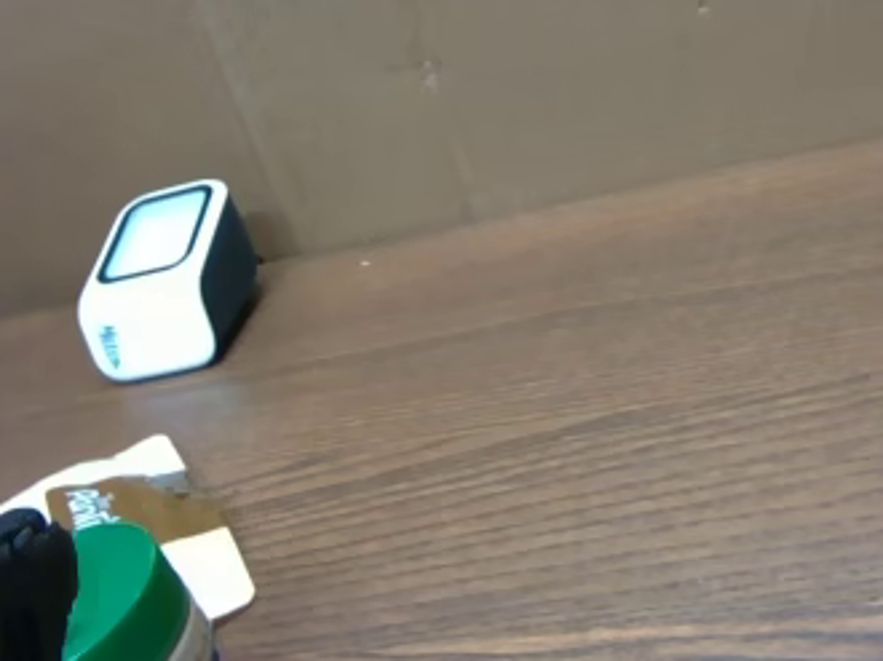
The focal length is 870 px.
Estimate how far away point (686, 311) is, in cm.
46.7
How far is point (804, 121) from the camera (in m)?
0.595
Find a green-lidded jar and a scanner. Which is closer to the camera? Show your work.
Green-lidded jar: at (129, 619), depth ~ 25.4 cm
Scanner: at (172, 279), depth ~ 55.1 cm
Comparison: 25.4 < 55.1
Closer to the camera: green-lidded jar
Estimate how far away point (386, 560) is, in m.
0.364
